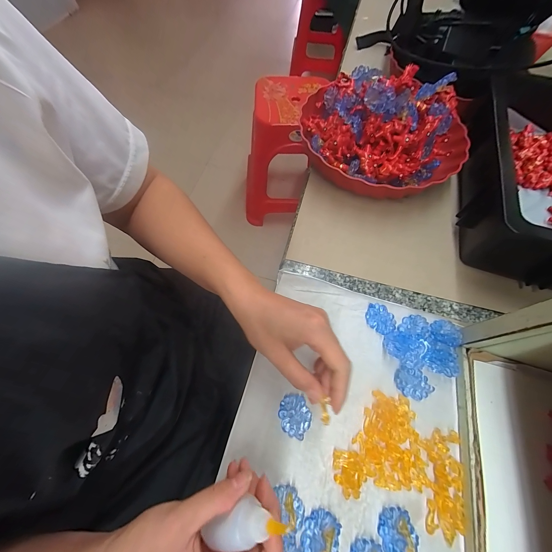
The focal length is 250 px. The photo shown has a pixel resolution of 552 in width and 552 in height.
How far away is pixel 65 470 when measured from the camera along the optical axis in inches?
7.59

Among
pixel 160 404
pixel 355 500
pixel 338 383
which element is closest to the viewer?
pixel 338 383

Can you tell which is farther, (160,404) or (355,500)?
(160,404)

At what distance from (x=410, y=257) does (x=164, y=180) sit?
13.79 inches

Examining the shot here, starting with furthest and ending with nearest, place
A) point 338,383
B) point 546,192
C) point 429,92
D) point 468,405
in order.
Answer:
point 546,192, point 429,92, point 468,405, point 338,383

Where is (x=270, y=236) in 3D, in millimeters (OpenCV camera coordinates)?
(-26, -202, 1258)

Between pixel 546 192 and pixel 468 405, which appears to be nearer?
pixel 468 405

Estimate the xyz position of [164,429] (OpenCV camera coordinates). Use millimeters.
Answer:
(-133, 183, 293)

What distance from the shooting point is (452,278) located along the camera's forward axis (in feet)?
1.109

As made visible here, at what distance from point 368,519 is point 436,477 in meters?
0.073

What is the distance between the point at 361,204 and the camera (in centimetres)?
36.7

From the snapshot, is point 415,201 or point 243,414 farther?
point 415,201

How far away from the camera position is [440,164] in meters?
0.377

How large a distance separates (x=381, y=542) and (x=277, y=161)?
1482 mm

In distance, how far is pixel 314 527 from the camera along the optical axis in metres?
0.210

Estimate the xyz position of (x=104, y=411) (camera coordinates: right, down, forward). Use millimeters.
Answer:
(-128, 101, 183)

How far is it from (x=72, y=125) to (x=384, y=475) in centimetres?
39.5

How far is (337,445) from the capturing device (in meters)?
0.237

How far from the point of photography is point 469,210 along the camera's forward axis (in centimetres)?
32.7

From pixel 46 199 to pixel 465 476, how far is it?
40.8 cm

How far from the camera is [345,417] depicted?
0.809 ft

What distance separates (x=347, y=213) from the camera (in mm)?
378

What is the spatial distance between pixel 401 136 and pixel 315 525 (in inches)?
17.05
